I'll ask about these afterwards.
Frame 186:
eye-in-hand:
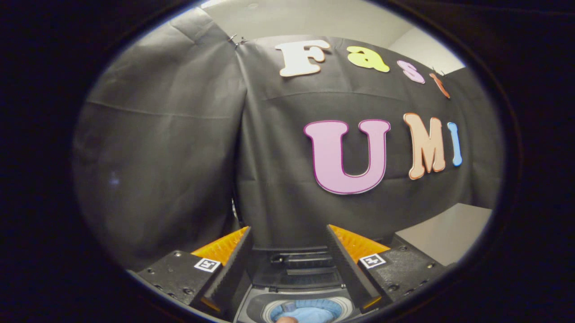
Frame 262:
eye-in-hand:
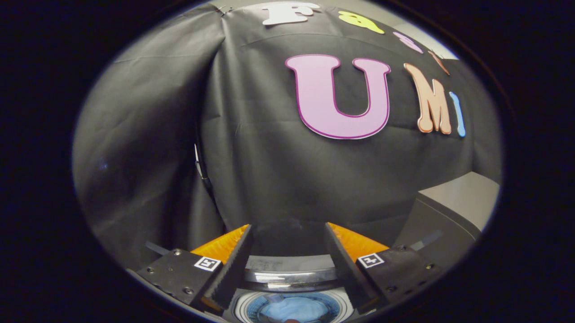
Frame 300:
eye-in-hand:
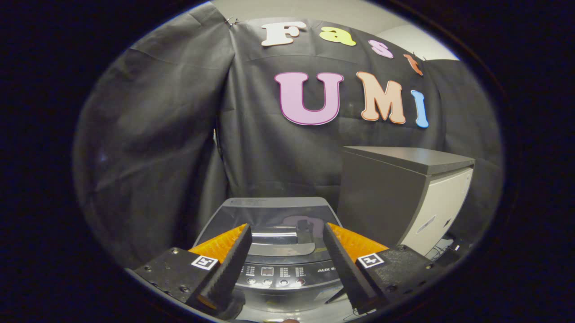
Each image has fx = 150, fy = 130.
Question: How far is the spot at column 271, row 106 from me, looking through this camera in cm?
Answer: Its depth is about 47.6 cm.

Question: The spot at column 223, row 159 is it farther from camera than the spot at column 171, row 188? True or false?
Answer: True

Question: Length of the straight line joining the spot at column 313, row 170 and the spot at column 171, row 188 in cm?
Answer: Around 46.1 cm, point to point.

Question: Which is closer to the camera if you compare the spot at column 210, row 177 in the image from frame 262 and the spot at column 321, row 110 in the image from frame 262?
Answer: The spot at column 321, row 110 in the image from frame 262 is closest.

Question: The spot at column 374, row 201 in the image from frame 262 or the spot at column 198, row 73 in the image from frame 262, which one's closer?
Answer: The spot at column 198, row 73 in the image from frame 262, by the look of it.

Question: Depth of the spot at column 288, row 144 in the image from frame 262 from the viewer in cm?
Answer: Estimated at 30.6 cm.

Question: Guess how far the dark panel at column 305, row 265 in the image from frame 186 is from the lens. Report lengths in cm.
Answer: Roughly 26.1 cm.

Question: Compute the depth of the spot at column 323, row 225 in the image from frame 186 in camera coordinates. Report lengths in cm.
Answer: That's 50.9 cm.

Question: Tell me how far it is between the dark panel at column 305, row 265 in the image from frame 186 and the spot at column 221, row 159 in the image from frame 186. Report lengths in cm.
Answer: 37.6 cm or so.

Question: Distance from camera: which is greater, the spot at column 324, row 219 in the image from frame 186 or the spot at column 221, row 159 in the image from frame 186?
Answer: That would be the spot at column 324, row 219 in the image from frame 186.

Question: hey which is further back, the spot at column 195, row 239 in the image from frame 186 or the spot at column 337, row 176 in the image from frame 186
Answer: I think the spot at column 337, row 176 in the image from frame 186.

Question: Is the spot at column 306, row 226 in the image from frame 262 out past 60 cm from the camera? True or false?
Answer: False

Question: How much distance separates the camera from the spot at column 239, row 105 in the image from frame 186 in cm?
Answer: I'd say 44.1 cm.

